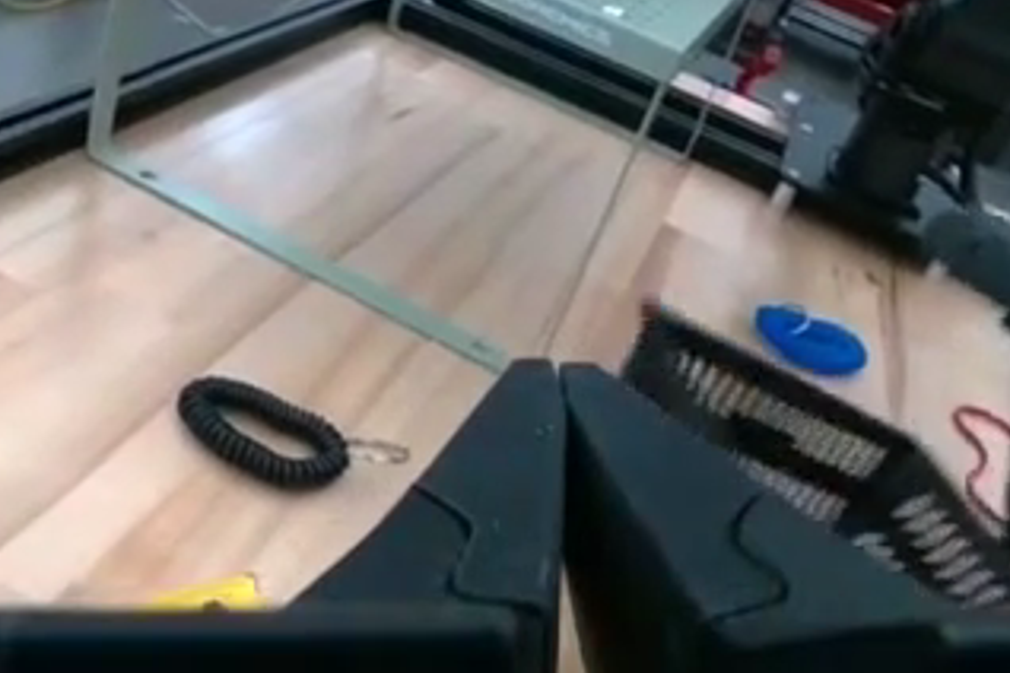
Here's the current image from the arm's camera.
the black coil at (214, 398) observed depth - 35 centimetres
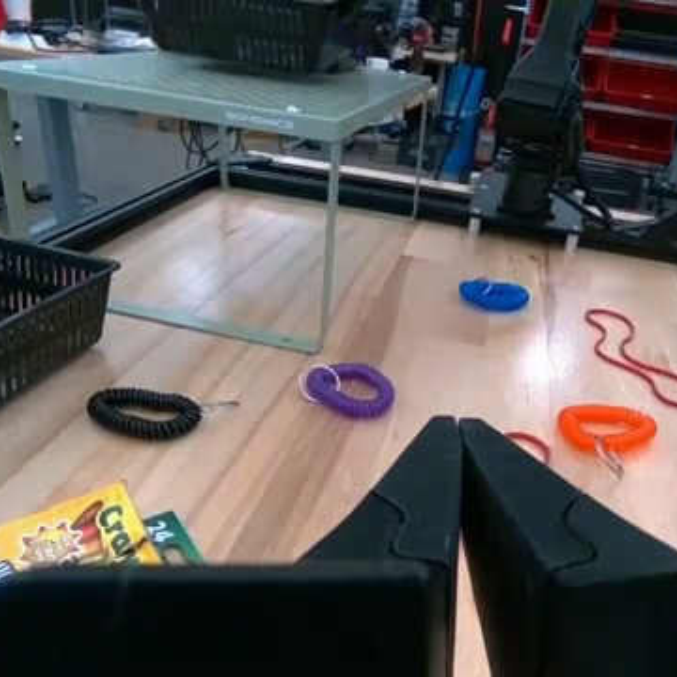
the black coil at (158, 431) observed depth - 32 centimetres
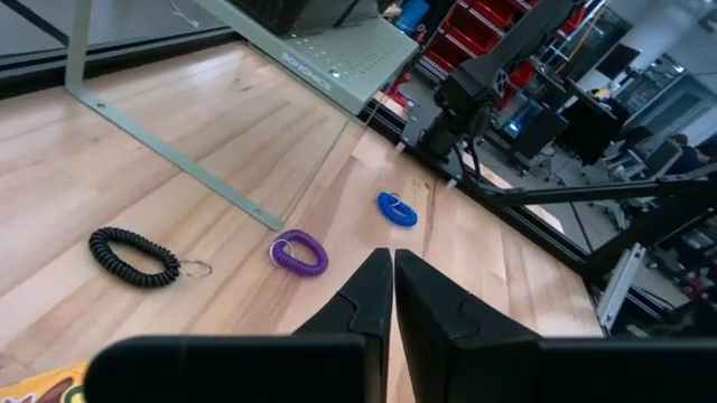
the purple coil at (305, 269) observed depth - 32 centimetres
